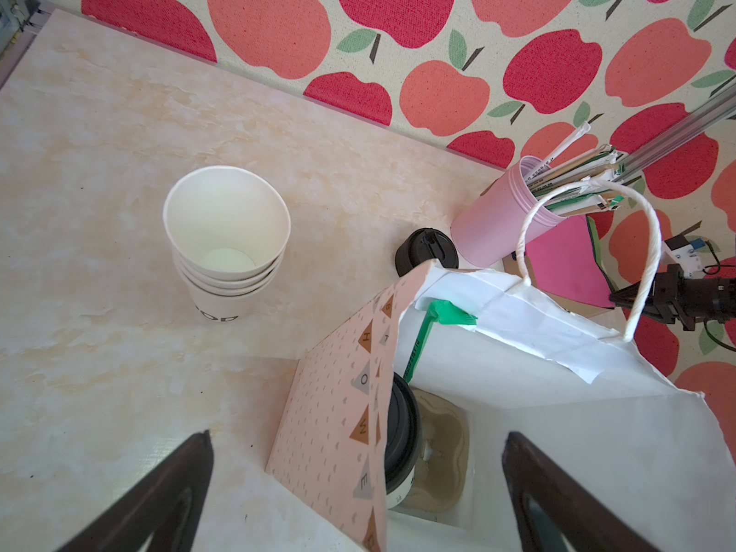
The distance between the lens and the surface at (315, 81) is 553mm.
The direct distance between the surface at (9, 366) and the surface at (589, 201) works out to 625mm.
Depth-wise, the surface at (428, 104) exceeds the surface at (589, 201) by 214mm.
